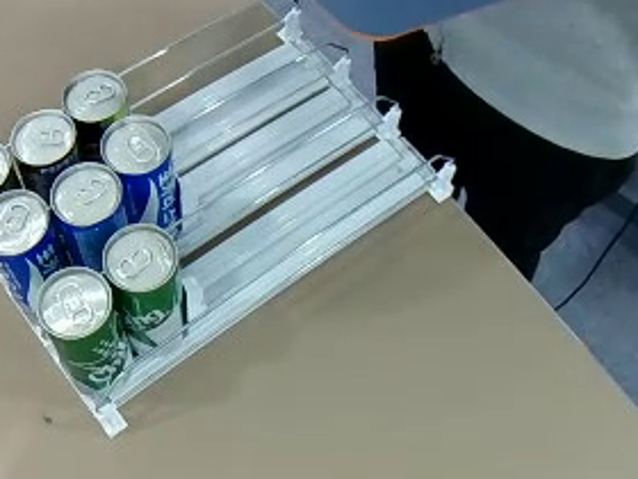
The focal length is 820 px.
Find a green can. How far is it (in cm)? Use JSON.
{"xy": [144, 272], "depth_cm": 53.5}
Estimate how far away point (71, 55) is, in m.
0.75
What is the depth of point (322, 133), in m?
0.75
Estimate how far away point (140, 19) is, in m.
0.77
